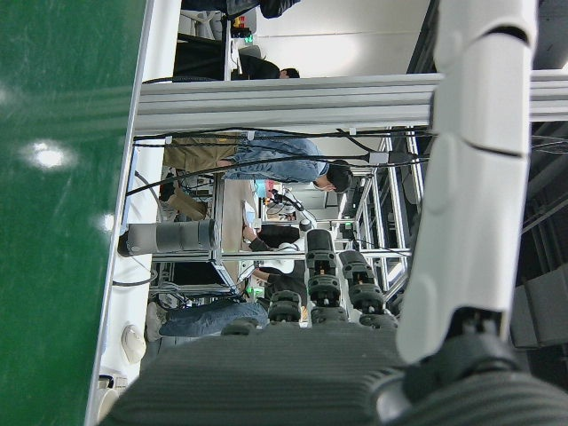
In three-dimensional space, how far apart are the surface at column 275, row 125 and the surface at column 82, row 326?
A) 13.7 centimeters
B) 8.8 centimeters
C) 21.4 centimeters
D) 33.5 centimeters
D)

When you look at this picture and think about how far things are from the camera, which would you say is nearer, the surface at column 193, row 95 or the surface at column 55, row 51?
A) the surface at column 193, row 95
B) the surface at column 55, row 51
B)

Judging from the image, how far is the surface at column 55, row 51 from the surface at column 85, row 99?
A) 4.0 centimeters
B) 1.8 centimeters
A)

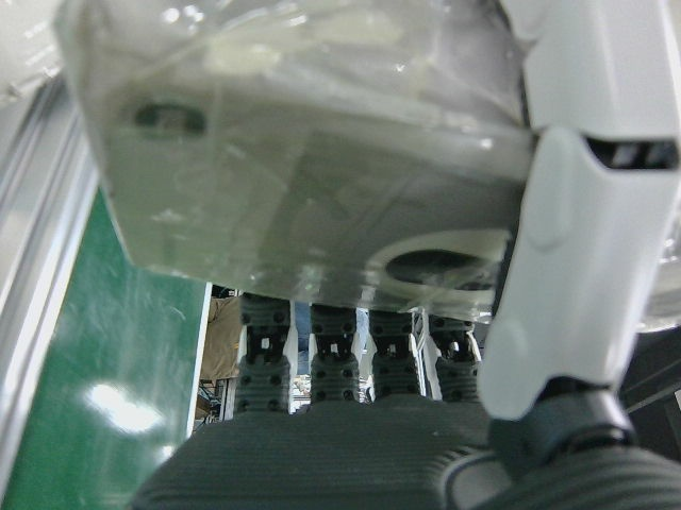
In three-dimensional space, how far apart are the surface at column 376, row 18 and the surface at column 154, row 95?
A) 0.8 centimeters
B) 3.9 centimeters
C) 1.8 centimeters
B)

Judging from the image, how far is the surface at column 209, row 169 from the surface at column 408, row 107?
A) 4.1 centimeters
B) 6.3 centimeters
A)

